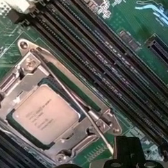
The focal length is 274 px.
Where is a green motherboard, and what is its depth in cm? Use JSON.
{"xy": [112, 5], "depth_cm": 17.8}
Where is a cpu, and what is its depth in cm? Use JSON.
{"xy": [41, 114], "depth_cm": 20.5}
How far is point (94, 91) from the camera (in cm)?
20.1
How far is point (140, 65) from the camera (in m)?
0.187
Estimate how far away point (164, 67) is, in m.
0.190
